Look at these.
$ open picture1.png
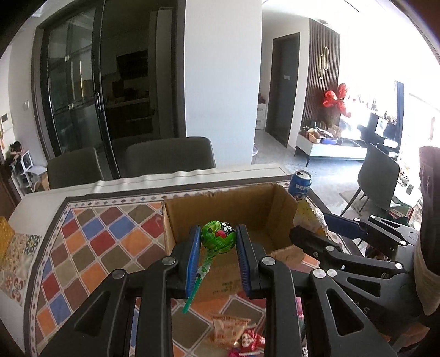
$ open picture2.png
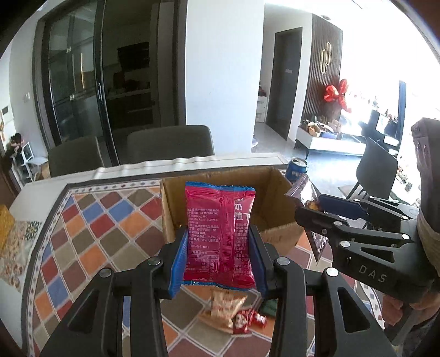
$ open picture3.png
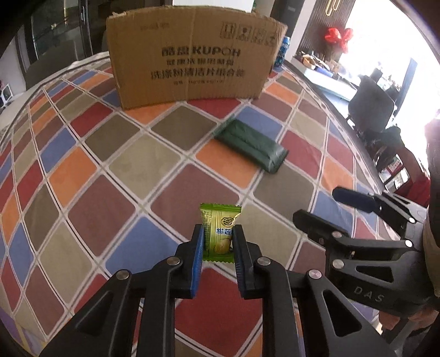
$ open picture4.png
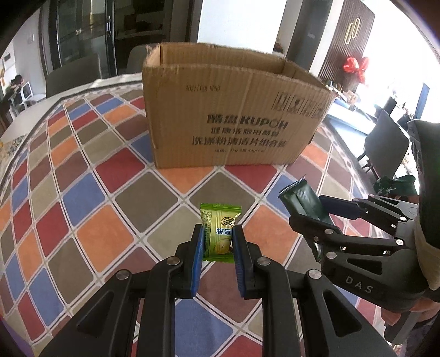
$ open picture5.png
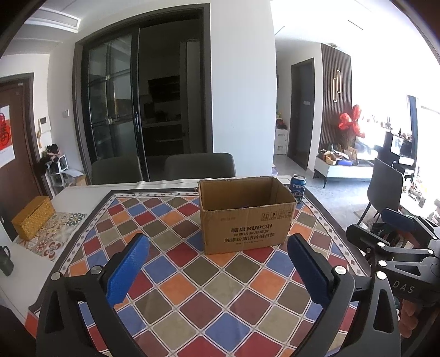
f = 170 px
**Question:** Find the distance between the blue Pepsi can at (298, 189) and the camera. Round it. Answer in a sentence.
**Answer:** The distance between the lens and the blue Pepsi can at (298, 189) is 0.6 metres.

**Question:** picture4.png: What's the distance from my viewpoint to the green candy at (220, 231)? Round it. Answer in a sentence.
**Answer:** The green candy at (220, 231) appears at a camera distance of 0.1 metres.

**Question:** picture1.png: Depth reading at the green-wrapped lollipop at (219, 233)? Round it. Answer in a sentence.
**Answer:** The depth of the green-wrapped lollipop at (219, 233) is 0.1 metres.

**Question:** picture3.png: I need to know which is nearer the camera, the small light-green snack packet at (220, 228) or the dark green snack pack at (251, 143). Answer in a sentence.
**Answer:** Out of the small light-green snack packet at (220, 228) and the dark green snack pack at (251, 143), closest to the camera is the small light-green snack packet.

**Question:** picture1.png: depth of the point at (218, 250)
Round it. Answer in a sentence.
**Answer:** Relative to the camera, the point at (218, 250) sits at a depth of 0.1 metres.

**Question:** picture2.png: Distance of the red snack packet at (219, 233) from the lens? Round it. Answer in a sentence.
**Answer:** The camera sees the red snack packet at (219, 233) at a depth of 0.1 metres.

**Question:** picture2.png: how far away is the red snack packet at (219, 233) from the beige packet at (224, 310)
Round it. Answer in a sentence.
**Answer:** A string stretched from the beige packet at (224, 310) to the red snack packet at (219, 233) would measure 0.2 metres.

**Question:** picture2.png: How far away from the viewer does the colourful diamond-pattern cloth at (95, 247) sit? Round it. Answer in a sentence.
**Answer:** The colourful diamond-pattern cloth at (95, 247) is at a depth of 0.3 metres.

